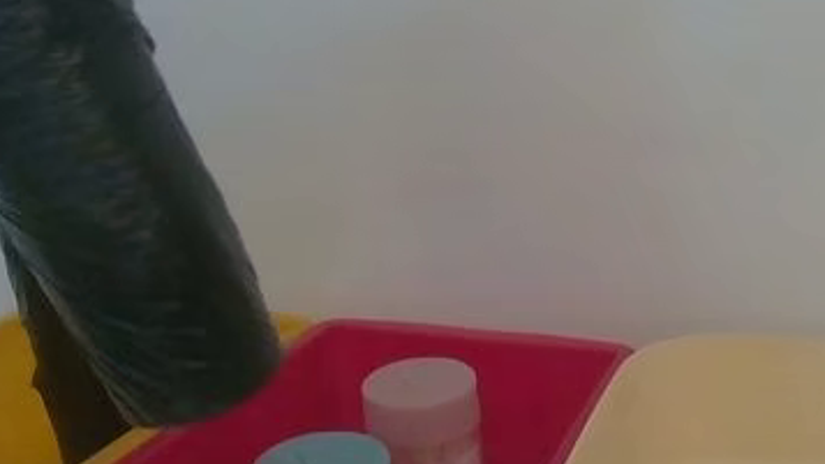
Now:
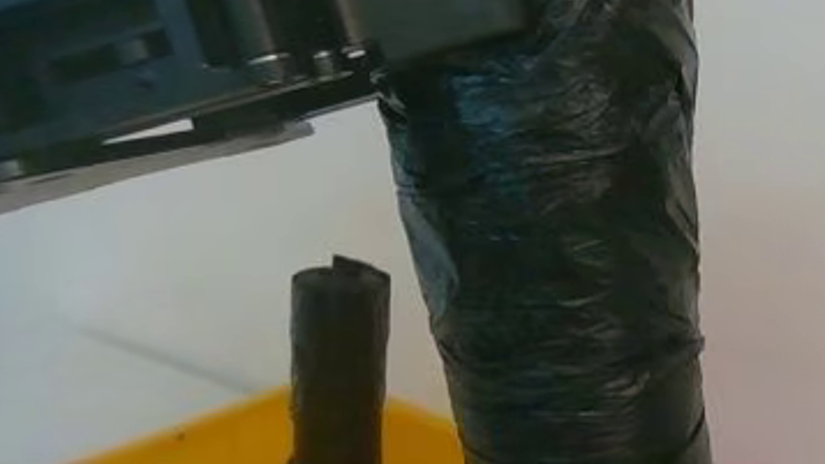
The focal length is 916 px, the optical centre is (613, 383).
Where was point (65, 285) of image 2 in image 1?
out of view
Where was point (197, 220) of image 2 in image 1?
out of view
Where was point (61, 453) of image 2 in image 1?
out of view
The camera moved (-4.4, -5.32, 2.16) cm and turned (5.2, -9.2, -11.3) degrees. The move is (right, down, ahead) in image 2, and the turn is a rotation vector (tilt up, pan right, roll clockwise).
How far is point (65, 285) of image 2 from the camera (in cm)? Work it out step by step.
Match in image 1: out of view, so can't triangulate
Depth by eye ≈ 76.6 cm
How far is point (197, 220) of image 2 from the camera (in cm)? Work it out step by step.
Match in image 1: out of view, so can't triangulate
Depth by eye ≈ 67.4 cm
